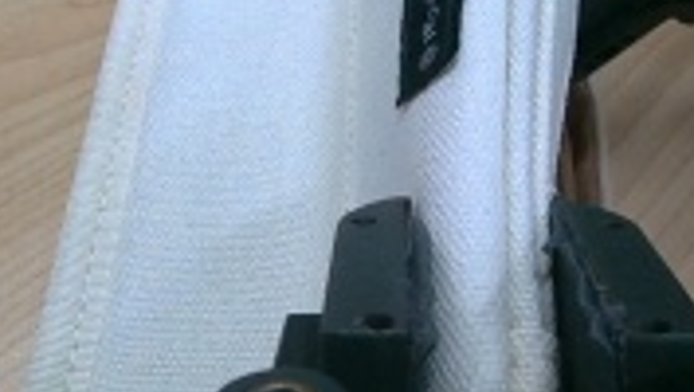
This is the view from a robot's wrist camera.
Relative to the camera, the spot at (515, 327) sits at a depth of 10.0 centimetres.
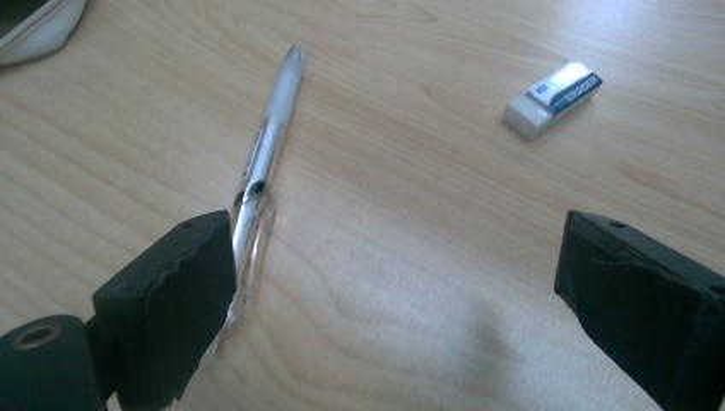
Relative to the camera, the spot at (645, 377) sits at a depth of 7.0 centimetres.
